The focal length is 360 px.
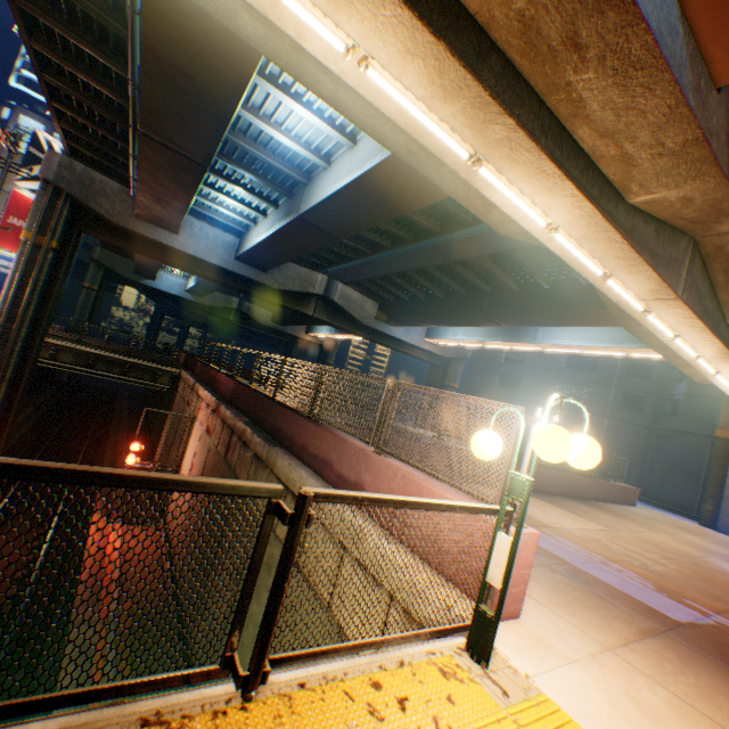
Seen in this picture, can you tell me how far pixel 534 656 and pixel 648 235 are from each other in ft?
27.6

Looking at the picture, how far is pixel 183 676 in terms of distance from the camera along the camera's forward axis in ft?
6.85

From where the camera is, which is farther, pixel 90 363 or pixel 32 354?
pixel 90 363

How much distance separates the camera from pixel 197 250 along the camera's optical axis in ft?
71.2

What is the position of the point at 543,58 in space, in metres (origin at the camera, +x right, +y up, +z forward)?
(2.41, 4.11, 4.89)

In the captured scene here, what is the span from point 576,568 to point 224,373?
14665 mm

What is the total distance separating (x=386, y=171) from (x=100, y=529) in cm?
1008

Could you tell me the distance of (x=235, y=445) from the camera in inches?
435

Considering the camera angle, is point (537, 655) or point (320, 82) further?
point (320, 82)

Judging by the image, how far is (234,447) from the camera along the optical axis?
1111 centimetres

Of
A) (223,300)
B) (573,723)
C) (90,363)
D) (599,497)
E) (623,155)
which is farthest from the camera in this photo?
(223,300)

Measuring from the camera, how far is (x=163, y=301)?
71438 mm

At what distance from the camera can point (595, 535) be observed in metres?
8.96

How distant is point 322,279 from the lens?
26.2 metres

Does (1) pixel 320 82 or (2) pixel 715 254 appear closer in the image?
(1) pixel 320 82

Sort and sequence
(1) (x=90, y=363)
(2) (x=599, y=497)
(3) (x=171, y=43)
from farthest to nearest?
(1) (x=90, y=363) → (2) (x=599, y=497) → (3) (x=171, y=43)

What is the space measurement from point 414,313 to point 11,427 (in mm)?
23771

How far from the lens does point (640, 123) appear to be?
17.8 feet

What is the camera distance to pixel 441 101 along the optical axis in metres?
5.27

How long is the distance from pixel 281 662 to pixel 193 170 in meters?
14.6

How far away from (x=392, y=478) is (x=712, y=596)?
6639 millimetres

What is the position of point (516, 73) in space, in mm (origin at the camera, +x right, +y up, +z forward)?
(2163, 4139, 5184)

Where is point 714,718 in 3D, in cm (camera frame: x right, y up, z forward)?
(301, -304, 313)
